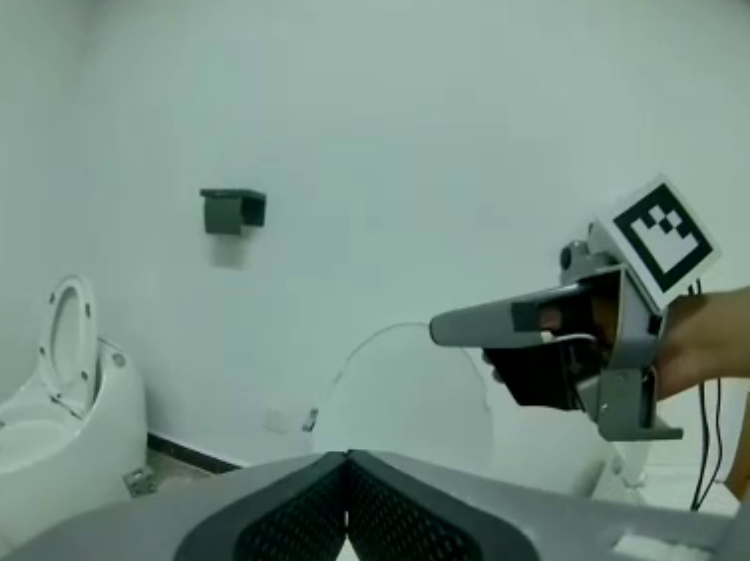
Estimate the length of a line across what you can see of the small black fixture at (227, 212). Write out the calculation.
Physical span ≈ 19.1 cm
Opposite edges: (203, 212), (265, 212)
Span in the image = 265 − 203 = 62 px
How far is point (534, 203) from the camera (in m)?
0.76
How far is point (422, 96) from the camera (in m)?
0.77
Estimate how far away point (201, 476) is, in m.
1.10
